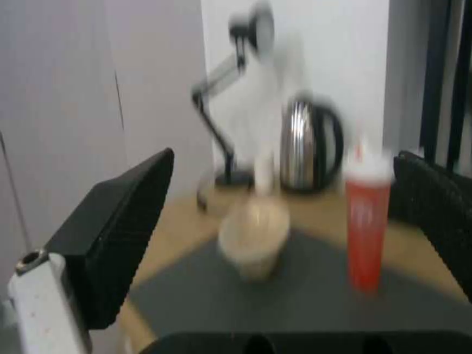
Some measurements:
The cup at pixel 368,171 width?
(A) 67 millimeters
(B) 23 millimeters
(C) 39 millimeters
A
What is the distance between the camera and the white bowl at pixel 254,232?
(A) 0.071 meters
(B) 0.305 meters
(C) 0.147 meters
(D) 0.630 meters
D
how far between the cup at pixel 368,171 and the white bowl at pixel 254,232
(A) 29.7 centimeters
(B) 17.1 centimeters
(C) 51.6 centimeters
A
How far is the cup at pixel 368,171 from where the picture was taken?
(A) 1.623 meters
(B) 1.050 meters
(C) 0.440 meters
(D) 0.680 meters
C
